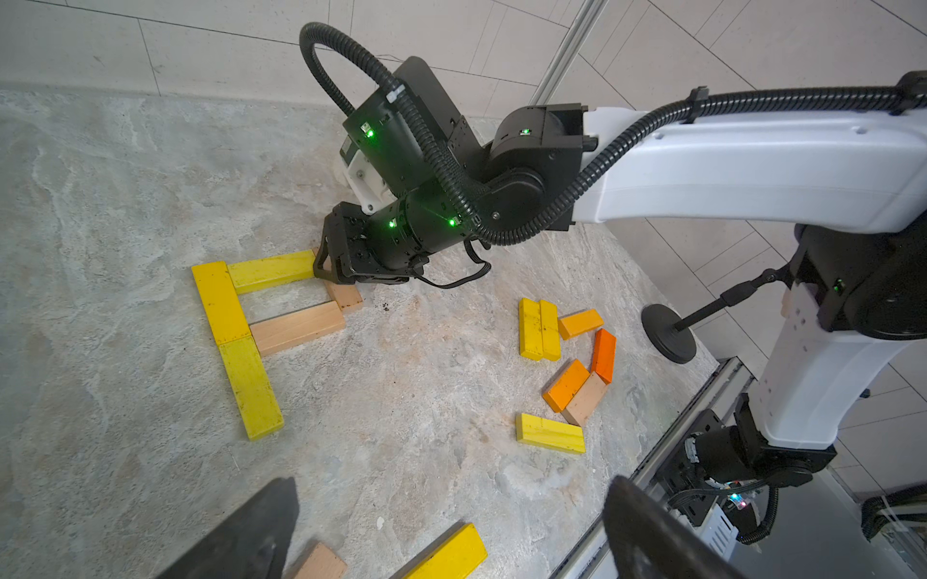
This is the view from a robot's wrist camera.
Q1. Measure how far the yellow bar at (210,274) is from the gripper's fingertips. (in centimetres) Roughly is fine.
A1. About 33 centimetres.

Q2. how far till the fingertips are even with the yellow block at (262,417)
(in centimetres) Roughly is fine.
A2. Still 15 centimetres.

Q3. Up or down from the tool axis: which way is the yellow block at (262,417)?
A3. Move down.

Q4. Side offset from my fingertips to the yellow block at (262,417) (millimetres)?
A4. Roughly 162 millimetres left.

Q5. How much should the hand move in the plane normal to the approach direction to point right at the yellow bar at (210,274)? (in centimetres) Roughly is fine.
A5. Go 24 centimetres left and 3 centimetres down.

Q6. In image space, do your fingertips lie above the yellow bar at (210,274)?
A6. No.

